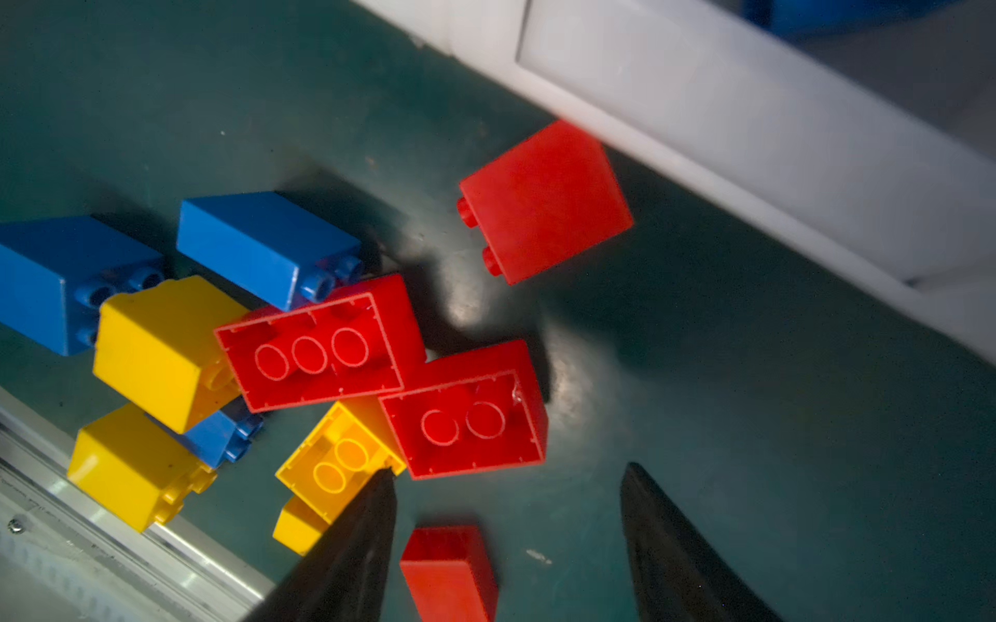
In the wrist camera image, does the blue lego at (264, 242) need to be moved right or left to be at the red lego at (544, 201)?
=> right
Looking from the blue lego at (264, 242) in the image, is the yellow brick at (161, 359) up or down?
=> down
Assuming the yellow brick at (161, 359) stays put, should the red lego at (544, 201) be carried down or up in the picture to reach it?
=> down
